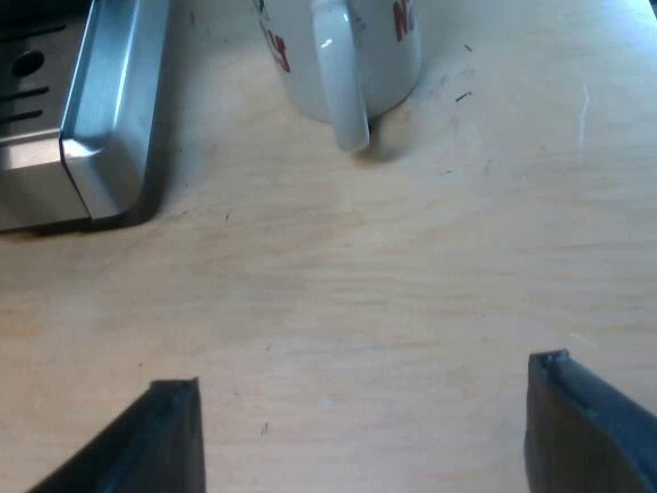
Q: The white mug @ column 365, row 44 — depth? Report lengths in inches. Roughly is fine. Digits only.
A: 13
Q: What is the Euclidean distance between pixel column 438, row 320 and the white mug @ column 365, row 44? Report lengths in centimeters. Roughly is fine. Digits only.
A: 14
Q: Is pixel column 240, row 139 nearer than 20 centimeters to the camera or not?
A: nope
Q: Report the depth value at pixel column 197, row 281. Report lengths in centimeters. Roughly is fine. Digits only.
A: 34
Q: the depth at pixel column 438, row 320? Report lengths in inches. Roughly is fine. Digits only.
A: 12
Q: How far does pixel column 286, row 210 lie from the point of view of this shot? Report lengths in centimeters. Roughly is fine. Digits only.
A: 35
